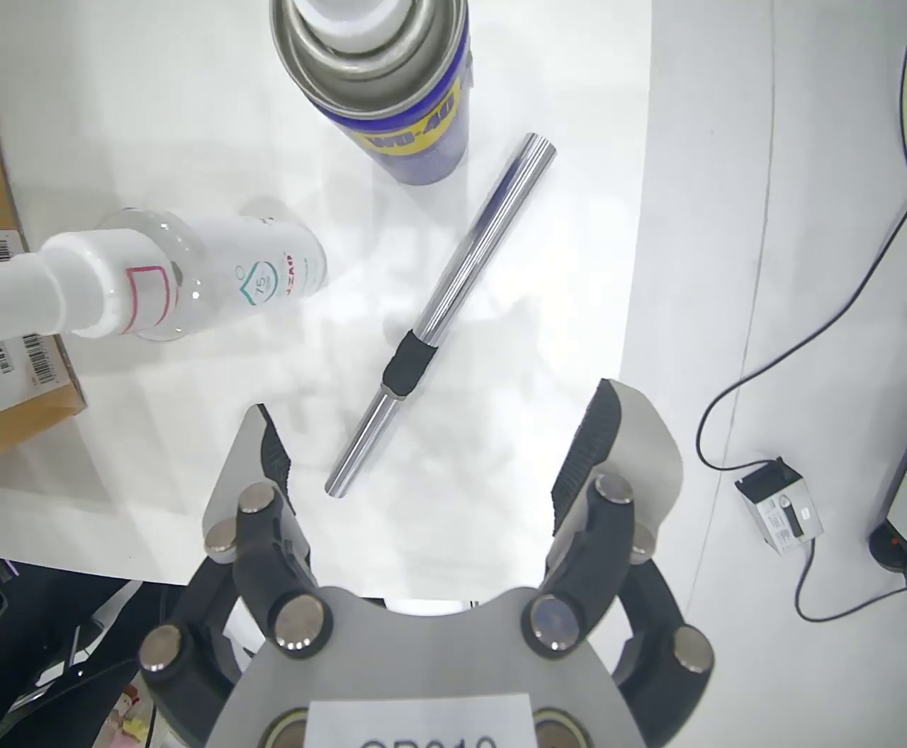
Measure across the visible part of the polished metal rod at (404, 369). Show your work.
Real span ≈ 23.9 cm
Edge pixels: (330, 495), (544, 137)
Span in the image = √((544 - 330)² + (495 - 137)²) = 417 px
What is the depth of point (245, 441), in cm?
9.9
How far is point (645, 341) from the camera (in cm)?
76.3
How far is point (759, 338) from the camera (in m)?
0.732
